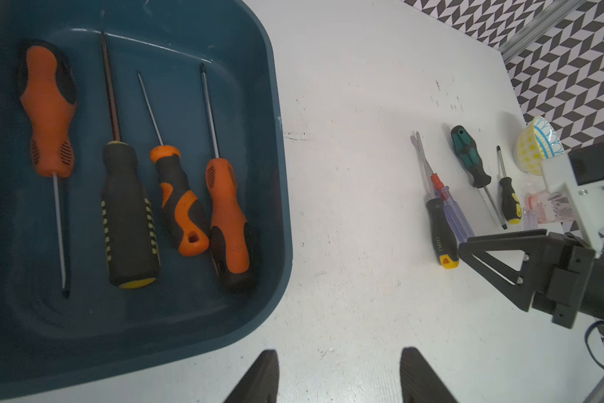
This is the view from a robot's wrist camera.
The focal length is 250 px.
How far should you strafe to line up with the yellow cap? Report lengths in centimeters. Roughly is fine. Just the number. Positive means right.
16

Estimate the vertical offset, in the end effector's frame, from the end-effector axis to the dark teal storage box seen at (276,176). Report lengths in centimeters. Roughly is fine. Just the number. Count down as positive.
-3

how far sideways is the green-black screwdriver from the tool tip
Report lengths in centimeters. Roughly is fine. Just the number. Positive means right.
23

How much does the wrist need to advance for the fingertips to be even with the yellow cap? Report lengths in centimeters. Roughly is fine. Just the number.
19

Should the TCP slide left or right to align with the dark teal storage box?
left

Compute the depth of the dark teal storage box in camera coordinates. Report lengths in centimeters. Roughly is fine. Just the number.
18

